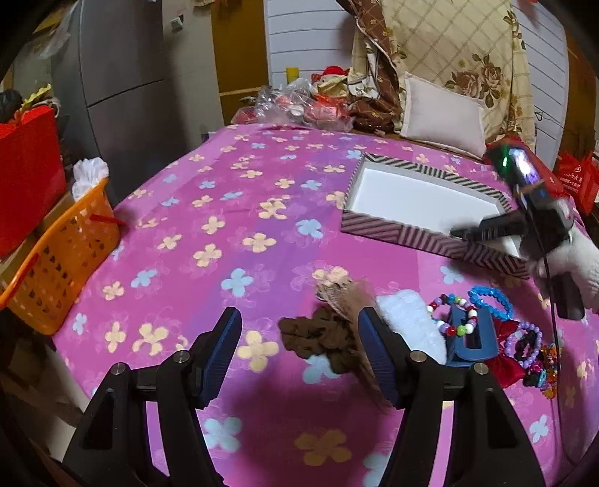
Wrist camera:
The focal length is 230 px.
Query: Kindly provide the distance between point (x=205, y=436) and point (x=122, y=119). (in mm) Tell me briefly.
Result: Looks like 1229 mm.
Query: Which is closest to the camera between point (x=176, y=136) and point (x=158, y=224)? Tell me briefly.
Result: Point (x=158, y=224) is closest.
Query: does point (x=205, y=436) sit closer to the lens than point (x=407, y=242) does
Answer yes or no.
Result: yes
